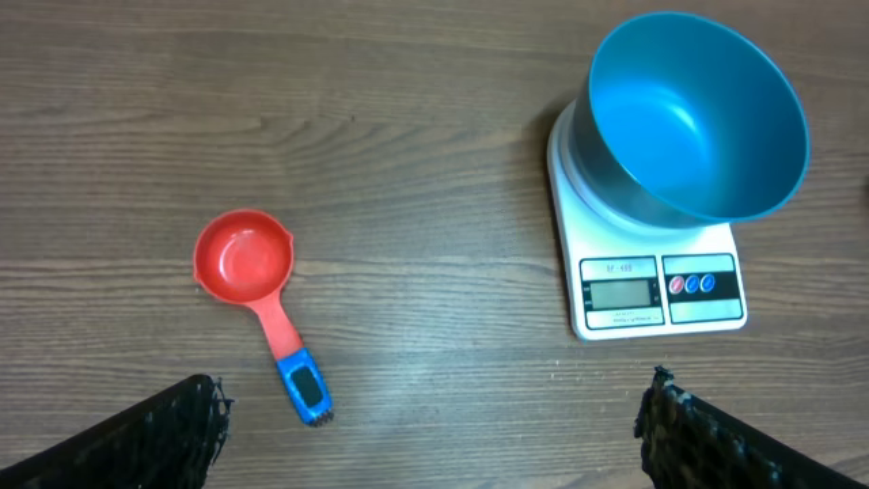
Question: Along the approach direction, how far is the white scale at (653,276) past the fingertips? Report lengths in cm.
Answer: 23.5 cm

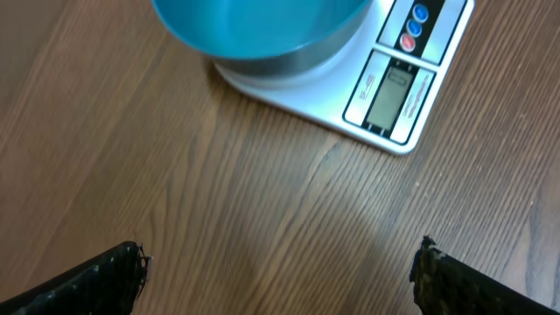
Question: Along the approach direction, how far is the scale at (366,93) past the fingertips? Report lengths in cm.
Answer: 16.1 cm

